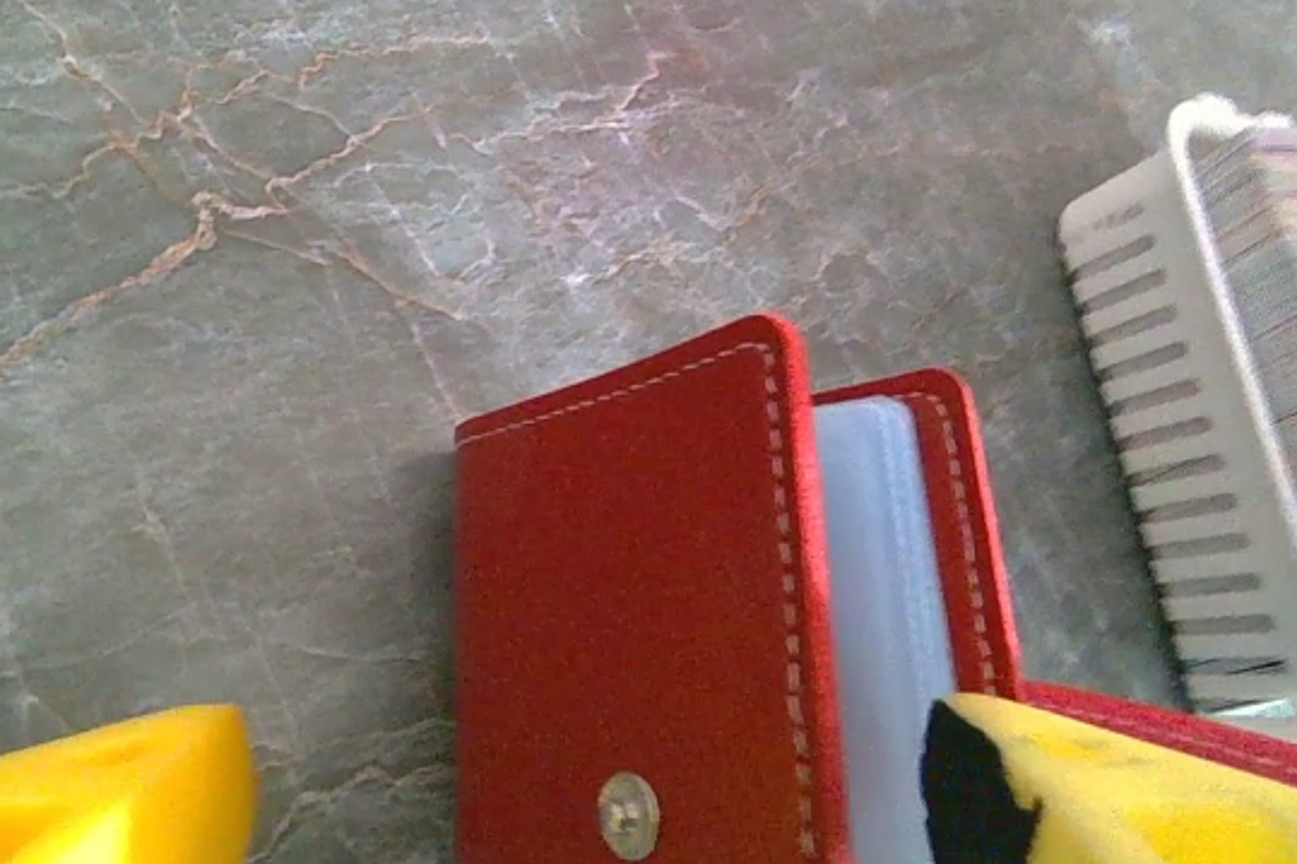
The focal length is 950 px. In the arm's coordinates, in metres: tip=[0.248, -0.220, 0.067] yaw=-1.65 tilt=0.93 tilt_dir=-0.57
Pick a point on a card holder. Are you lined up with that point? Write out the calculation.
Card holder: pixel (629, 638)
Going straight down, the gripper lands at: (379, 744)
Gap right in the image: about 0.013 m
Gap up in the image: about 0.012 m
Image right, in the arm's axes = (cos(yaw), sin(yaw)) = (cos(-1.65), sin(-1.65)) = (-0.079, -0.997)
Image up, in the arm's axes = (-sin(yaw), cos(yaw)) = (0.997, -0.079)
Move = gap right * image right + gap up * image up = 0.013 * (-0.079, -0.997) + 0.012 * (0.997, -0.079) = (0.011, -0.014) m
Goal = tip + move = (0.248, -0.220) + (0.011, -0.014) = (0.259, -0.234) m
Length of the move = sqrt(0.011^2 + (-0.014)^2) = 0.018 m
Lined up (within 0.02 m)? 0.018 < 0.02, so yes
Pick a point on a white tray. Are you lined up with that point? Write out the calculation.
White tray: pixel (1158, 422)
Going straight down, the gripper lands at: (379, 744)
Gap right in the image: about 0.196 m
Gap up in the image: about 0.074 m
Image right, in the arm's axes = (cos(yaw), sin(yaw)) = (cos(-1.65), sin(-1.65)) = (-0.079, -0.997)
Image up, in the arm's axes = (-sin(yaw), cos(yaw)) = (0.997, -0.079)
Move = gap right * image right + gap up * image up = 0.196 * (-0.079, -0.997) + 0.074 * (0.997, -0.079) = (0.058, -0.201) m
Goal = tip + move = (0.248, -0.220) + (0.058, -0.201) = (0.306, -0.421) m
Length of the move = sqrt(0.058^2 + (-0.201)^2) = 0.209 m
Lined up (within 0.02 m)? 0.209 >= 0.02, so no
